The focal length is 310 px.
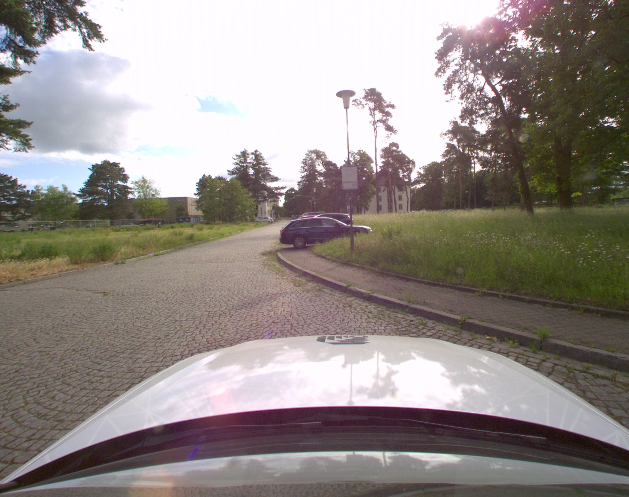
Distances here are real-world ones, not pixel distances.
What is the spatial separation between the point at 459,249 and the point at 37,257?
1568 centimetres

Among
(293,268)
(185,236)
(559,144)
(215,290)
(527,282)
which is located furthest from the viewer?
(559,144)

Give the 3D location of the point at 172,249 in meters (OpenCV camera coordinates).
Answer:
(-7.75, 0.00, 18.01)

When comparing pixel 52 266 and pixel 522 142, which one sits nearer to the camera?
pixel 52 266

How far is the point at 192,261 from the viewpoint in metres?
12.1

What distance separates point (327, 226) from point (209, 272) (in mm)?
6941

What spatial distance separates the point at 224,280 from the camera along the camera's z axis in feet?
26.1

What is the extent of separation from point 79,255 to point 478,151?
269ft

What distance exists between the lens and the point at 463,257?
6587mm

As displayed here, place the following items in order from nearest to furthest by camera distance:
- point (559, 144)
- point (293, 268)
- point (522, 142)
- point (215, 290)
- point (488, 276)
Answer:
point (488, 276) < point (215, 290) < point (293, 268) < point (522, 142) < point (559, 144)

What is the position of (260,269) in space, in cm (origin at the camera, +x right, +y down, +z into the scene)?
(-156, 59, 953)

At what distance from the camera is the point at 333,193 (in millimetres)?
72040

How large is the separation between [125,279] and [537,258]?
978 centimetres

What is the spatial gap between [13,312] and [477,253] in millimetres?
9250

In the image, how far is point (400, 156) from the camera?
70.3 metres

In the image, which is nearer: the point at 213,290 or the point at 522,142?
the point at 213,290

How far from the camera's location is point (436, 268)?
6888mm

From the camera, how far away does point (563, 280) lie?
16.6 feet

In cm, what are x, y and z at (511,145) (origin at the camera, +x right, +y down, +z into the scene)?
(1838, -943, 2711)

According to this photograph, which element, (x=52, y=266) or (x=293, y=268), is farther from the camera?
(x=52, y=266)

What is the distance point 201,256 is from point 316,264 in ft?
19.9

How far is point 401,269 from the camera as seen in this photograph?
7.42 metres

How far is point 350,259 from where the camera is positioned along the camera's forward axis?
9319 millimetres
